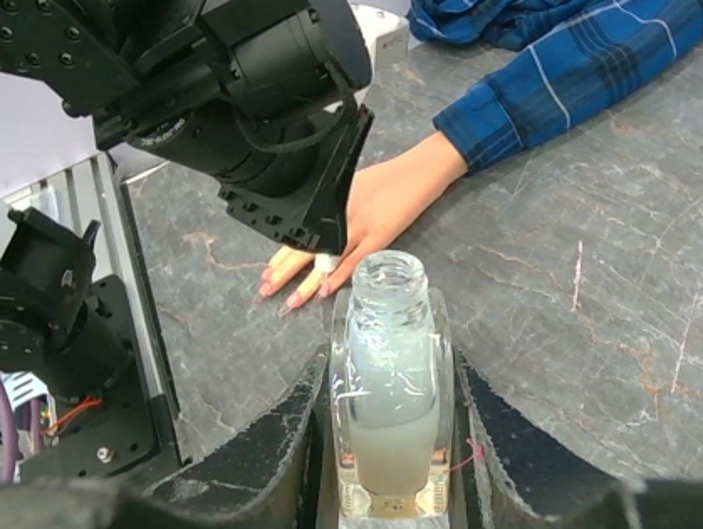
Distance, the spot at pixel (153, 62) to the spot at pixel (198, 44) in inches?
Answer: 0.9 inches
Distance, the spot at pixel (69, 425) to the spot at pixel (338, 15)?
[A] 10.3 inches
[B] 21.4 inches
[C] 14.9 inches
Answer: [C]
Distance, the spot at pixel (643, 408) to the spot at pixel (500, 78)?
[A] 5.6 inches
[B] 11.6 inches
Answer: [B]
The spot at pixel (198, 44) is how far from the camera?
[A] 11.3 inches
[B] 7.7 inches
Answer: [A]
Distance of the spot at pixel (500, 78) from the lens?
[A] 21.6 inches
[B] 31.4 inches
Answer: [A]
Need the farther of the spot at pixel (153, 62) and the spot at pixel (643, 408) from the camera.
[A] the spot at pixel (643, 408)
[B] the spot at pixel (153, 62)
Answer: [A]
depth of the spot at pixel (69, 425)
[A] 20.1 inches
[B] 31.9 inches
Answer: [A]
